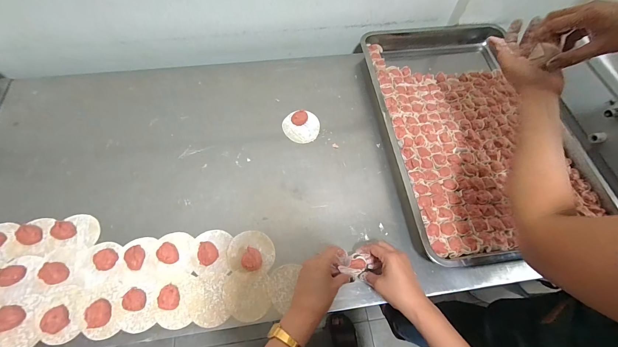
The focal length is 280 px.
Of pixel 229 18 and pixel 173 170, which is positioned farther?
pixel 229 18

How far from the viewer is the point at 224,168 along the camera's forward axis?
58.8cm

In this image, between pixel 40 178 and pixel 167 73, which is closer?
pixel 40 178

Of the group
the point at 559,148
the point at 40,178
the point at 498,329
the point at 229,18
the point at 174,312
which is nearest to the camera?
the point at 559,148

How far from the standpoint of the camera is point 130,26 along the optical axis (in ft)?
2.207

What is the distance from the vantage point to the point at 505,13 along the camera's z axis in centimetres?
72.9

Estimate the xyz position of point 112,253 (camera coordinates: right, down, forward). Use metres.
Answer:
(-0.348, 0.142, 0.498)

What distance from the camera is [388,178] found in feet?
1.948

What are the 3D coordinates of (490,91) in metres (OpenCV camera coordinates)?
(0.435, -0.196, 0.672)

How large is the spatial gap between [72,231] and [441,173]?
71.1cm

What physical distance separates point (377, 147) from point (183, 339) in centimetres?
108.0

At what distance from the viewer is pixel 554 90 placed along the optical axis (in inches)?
16.84

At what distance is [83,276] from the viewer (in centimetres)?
48.1

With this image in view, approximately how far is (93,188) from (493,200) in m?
0.790

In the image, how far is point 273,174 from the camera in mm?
583

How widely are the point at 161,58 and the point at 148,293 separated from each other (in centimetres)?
55.0

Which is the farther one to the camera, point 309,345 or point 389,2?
point 309,345

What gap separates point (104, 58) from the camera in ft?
2.234

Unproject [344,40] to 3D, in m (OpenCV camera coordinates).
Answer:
(0.097, -0.361, 0.762)

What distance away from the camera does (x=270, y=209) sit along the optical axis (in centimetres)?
54.8

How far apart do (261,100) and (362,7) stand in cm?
34.5

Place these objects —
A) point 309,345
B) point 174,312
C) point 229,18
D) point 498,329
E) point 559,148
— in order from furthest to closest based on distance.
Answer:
point 309,345 → point 229,18 → point 498,329 → point 174,312 → point 559,148

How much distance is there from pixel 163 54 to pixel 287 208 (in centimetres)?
51.0
